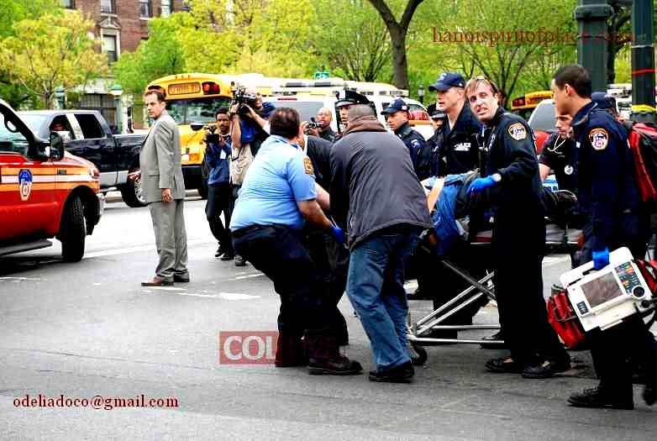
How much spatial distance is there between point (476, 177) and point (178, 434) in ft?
9.22

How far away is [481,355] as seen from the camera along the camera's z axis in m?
7.96

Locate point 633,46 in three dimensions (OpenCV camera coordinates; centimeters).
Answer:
(320, -182, 1166)

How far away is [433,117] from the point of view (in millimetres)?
11219

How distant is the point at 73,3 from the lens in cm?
5962

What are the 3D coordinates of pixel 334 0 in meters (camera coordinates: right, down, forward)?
(0.29, -10.31, 52.03)

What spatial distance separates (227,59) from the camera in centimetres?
4756

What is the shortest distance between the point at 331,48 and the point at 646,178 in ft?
152

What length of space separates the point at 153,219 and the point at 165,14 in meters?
54.8

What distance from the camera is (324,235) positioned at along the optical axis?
25.1 ft

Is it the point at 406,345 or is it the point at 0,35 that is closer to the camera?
the point at 406,345

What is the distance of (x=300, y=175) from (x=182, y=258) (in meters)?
4.91

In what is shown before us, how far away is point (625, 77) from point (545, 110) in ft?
149

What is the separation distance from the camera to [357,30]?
51656 millimetres

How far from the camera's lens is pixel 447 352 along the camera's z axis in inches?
319

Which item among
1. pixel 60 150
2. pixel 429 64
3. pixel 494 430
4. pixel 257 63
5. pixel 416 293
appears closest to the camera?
pixel 494 430

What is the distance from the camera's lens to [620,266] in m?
5.95

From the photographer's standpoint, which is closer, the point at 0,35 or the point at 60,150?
the point at 60,150

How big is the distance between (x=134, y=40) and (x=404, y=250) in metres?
58.4

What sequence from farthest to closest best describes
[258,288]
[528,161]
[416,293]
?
1. [258,288]
2. [416,293]
3. [528,161]

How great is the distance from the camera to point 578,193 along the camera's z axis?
6.44m

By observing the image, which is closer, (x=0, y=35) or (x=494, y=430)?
(x=494, y=430)

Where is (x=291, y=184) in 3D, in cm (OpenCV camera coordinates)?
(-25, -24, 740)
